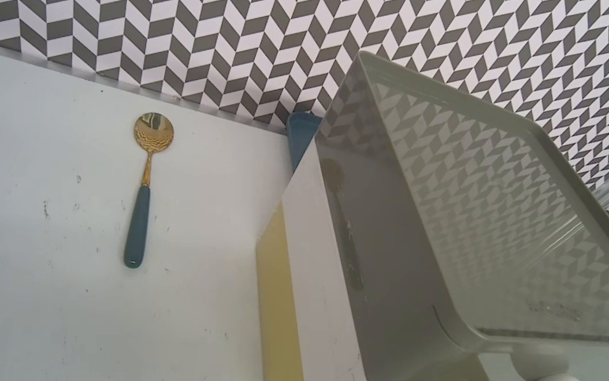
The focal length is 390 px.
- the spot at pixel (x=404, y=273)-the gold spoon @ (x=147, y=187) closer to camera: The spot at pixel (x=404, y=273)
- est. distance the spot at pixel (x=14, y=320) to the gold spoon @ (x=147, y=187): 151 mm
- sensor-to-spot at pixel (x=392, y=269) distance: 198 mm
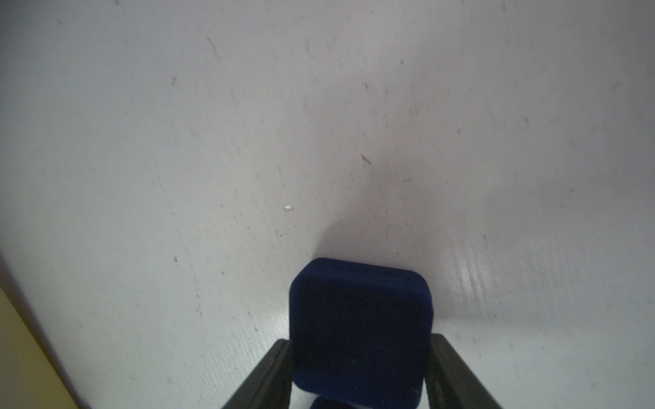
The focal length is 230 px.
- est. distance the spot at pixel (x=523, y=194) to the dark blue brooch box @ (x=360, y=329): 82 mm
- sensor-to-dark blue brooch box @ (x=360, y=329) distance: 89 mm
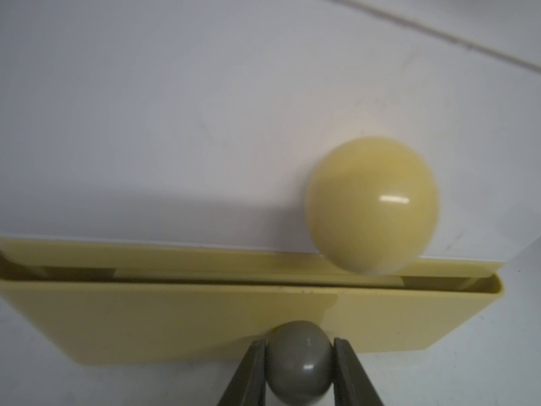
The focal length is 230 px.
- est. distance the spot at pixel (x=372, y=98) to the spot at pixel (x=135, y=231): 64 mm
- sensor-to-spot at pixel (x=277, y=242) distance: 68 mm
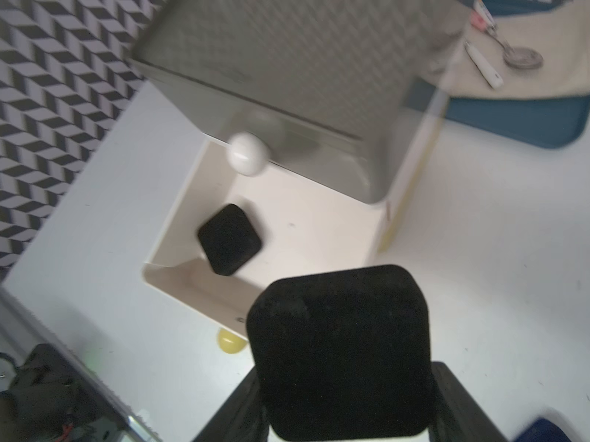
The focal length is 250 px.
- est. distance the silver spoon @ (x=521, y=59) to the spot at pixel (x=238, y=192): 415 mm
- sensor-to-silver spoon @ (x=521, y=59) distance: 305 mm
